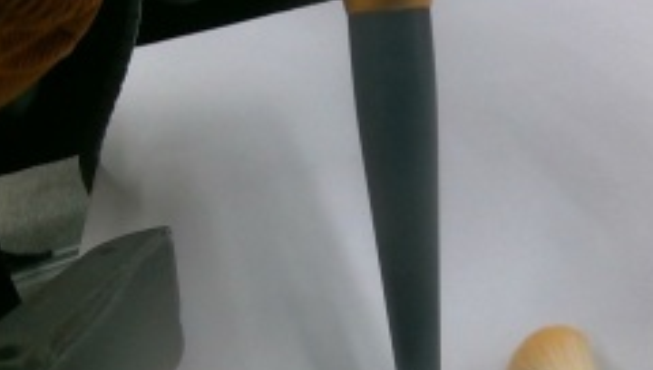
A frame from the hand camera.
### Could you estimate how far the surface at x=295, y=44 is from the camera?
Roughly 45.7 centimeters from the viewpoint.

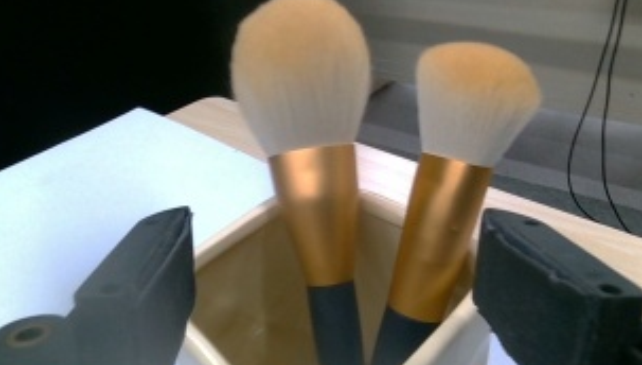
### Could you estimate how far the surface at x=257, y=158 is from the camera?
Roughly 44.9 centimeters from the viewpoint.

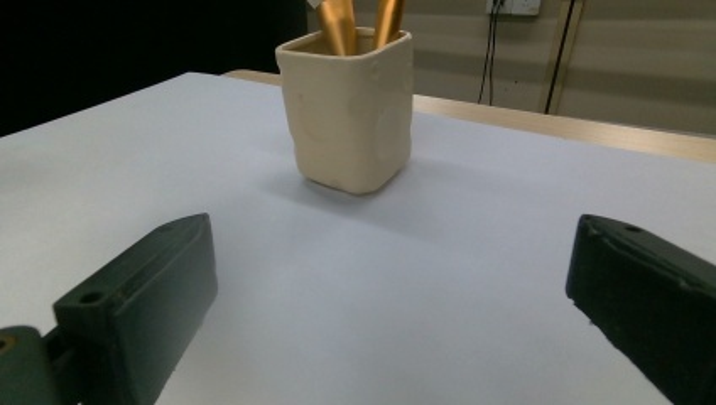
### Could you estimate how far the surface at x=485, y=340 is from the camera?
Roughly 18.3 centimeters from the viewpoint.

